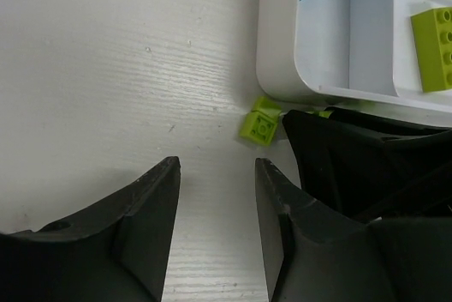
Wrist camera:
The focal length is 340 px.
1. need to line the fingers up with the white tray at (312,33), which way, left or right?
right
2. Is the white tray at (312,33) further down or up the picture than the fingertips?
up
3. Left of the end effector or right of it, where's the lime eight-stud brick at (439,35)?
right
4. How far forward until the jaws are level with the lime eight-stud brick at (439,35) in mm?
132 mm
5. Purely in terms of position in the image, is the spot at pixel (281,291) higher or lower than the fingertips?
lower
